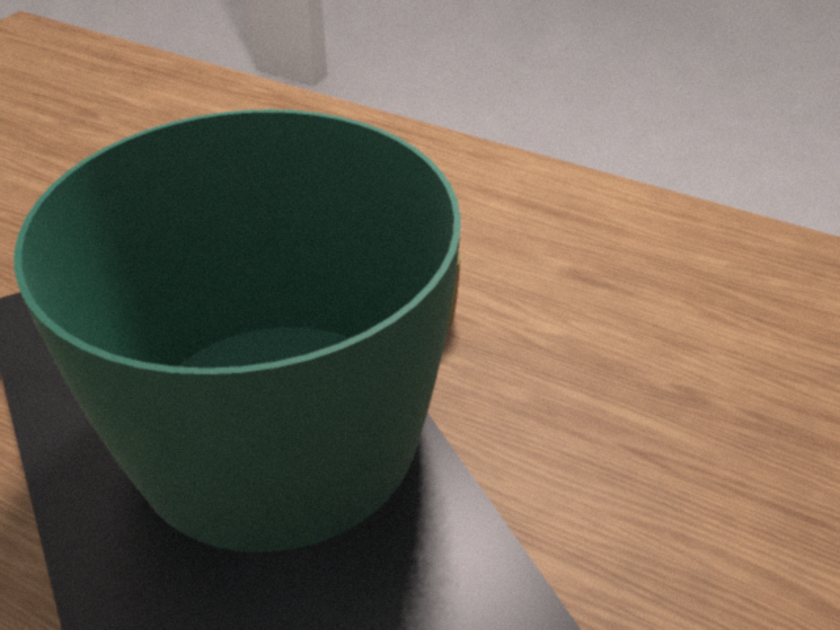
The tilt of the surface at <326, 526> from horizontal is 79°.
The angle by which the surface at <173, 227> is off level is 84°.
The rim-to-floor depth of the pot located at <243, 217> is 14.6 cm.
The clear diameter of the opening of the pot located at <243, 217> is 19.7 cm.
